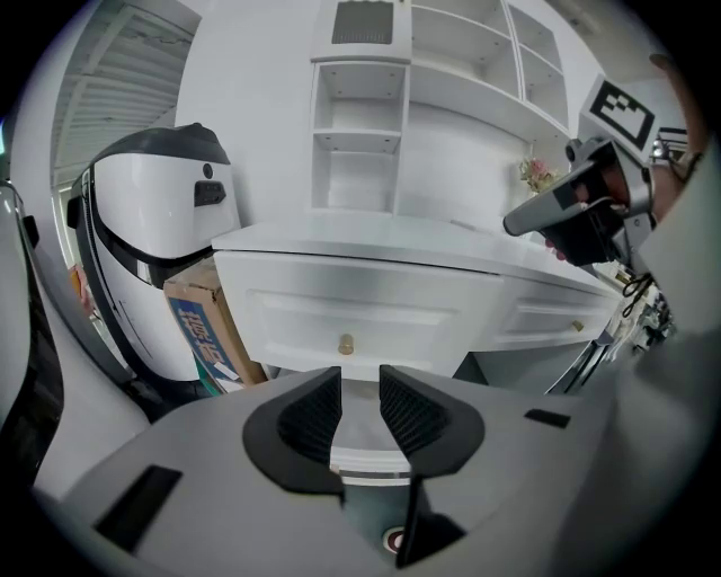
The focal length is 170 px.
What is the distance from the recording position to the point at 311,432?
7.2 centimetres

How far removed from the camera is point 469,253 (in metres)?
0.19

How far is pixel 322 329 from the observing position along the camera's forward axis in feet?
0.76

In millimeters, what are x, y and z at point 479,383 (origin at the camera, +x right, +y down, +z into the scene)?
(692, 562, 787)

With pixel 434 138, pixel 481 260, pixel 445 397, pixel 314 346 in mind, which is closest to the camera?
pixel 445 397

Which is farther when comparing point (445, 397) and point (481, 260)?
point (481, 260)

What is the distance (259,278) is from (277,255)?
0.139 feet

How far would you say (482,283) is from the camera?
0.18 metres

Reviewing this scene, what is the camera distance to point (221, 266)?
19.3cm

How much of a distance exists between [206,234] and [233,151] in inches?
21.16

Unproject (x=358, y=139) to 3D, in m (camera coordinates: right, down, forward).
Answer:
(-0.002, -0.460, 0.433)

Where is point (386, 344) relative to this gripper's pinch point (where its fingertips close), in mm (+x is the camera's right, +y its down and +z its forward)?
(31, 30, 126)

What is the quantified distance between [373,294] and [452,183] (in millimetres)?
739

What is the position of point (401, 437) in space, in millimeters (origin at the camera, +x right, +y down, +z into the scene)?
(25, 92, 82)

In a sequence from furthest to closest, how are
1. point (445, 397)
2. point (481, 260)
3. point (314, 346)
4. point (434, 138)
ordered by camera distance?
point (434, 138), point (314, 346), point (481, 260), point (445, 397)

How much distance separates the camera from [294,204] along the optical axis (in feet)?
2.36

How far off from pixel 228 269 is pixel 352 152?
0.68m

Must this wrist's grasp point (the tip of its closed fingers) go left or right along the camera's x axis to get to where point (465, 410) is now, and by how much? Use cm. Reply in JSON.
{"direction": "right", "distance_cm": 3.5}

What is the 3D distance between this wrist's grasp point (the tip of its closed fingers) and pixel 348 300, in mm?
105

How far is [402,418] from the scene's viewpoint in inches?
3.36

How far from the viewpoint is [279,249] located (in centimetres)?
18.9

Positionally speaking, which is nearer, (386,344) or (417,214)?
(386,344)

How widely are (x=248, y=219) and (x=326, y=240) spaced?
2.755 ft

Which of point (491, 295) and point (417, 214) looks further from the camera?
point (417, 214)

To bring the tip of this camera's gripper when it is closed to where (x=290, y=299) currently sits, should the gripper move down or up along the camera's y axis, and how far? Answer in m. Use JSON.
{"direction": "up", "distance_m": 0.037}

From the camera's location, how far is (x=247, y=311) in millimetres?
226

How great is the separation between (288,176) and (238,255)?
67.9 centimetres
